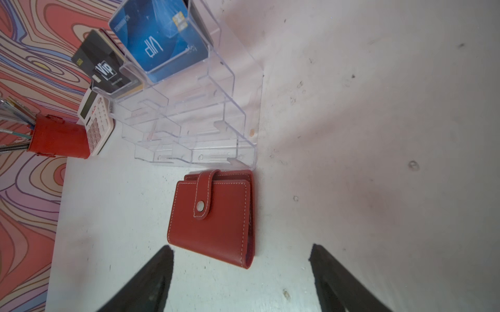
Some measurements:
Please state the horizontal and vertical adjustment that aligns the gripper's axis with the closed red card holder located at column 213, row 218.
2.4 centimetres to the left, then 4.3 centimetres down
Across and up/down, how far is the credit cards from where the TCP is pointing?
6.4 centimetres to the left, then 10.2 centimetres up
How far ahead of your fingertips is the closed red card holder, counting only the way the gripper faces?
6.7 centimetres
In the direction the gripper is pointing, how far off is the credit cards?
10.8 centimetres
